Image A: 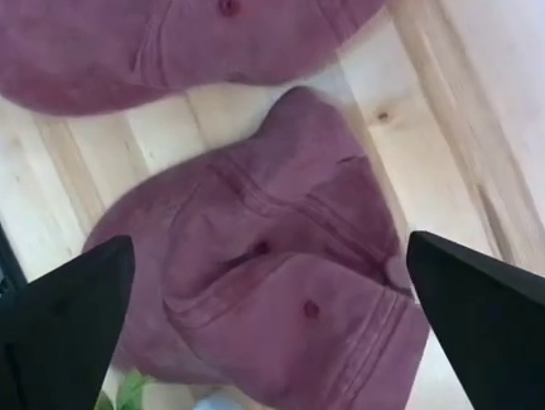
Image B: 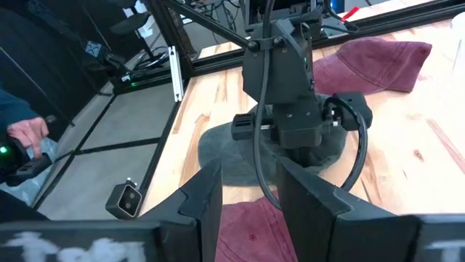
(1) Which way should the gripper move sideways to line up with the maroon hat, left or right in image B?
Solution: right
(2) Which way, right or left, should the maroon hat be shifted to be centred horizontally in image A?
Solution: right
